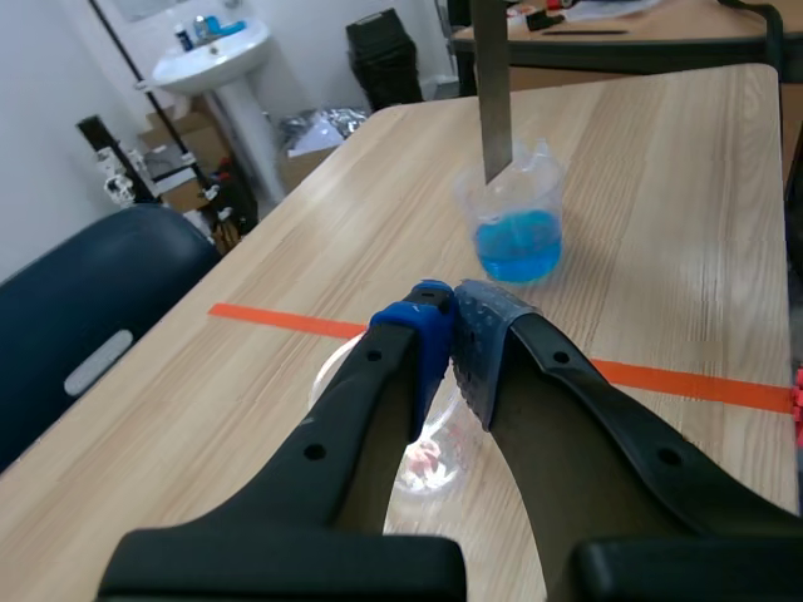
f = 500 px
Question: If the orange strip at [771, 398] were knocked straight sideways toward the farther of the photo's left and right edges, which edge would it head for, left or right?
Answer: left

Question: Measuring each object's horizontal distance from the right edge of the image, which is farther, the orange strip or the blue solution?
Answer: the blue solution

